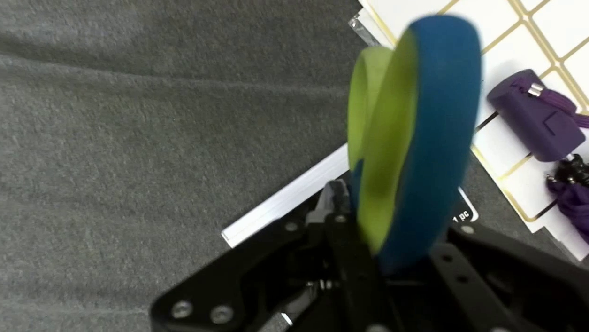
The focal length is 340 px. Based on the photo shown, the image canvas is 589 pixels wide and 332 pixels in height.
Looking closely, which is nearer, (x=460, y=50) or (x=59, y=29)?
(x=460, y=50)

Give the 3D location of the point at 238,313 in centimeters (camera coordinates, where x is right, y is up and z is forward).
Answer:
(-1.4, -3.7, 8.5)

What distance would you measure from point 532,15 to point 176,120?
0.33 meters

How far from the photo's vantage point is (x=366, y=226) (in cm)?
11.5

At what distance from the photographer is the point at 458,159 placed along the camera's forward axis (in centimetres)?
7.5

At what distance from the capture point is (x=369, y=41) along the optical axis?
29.9 cm

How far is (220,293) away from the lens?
88 millimetres

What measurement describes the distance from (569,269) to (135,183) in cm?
30.1

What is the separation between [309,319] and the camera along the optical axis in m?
0.08

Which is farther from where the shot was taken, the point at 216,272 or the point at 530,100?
the point at 530,100

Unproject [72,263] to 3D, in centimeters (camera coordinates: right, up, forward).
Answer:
(-19.9, -8.8, 31.0)

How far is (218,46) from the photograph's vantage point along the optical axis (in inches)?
11.62

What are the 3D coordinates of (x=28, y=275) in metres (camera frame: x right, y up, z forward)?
(-0.238, -0.098, 0.308)

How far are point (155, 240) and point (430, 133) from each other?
292 millimetres

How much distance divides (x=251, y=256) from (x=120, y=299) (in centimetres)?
27.3

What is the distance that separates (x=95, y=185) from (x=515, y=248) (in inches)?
12.33

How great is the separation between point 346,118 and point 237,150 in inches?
3.92

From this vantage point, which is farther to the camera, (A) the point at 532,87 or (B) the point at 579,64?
(B) the point at 579,64

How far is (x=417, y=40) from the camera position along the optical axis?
3.01 inches

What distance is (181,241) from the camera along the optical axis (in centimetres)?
31.1

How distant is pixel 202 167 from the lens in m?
0.30

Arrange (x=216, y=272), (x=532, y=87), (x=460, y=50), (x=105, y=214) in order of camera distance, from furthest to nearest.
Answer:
(x=105, y=214) > (x=532, y=87) > (x=216, y=272) > (x=460, y=50)

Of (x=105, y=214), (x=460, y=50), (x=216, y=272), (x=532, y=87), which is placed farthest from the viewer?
(x=105, y=214)
